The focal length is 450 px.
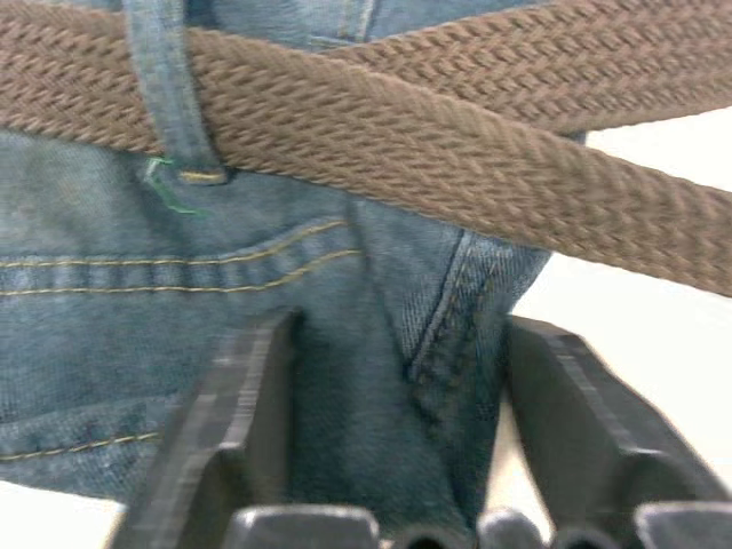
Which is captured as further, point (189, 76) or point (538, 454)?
point (189, 76)

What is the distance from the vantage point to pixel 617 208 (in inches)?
3.32

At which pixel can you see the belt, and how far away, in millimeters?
(459,130), 90 millimeters

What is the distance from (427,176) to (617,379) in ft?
0.168

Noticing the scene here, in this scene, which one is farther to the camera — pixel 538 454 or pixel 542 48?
pixel 542 48

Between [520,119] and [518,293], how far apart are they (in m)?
0.045

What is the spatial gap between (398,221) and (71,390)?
0.076 metres

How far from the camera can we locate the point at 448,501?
0.286 feet

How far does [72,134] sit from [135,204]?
3.1cm

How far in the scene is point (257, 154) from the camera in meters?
0.101

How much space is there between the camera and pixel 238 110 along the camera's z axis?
0.109 meters

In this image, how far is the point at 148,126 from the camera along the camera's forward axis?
0.112 m

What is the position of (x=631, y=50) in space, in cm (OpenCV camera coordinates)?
(6.4, -5.3, 10.7)

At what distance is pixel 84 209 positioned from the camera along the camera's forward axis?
0.099m

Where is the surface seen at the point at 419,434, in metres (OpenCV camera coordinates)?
(0.011, 0.033, 0.091)

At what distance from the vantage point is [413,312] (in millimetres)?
97

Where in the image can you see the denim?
(367, 376)

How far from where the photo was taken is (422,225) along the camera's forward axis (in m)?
0.098
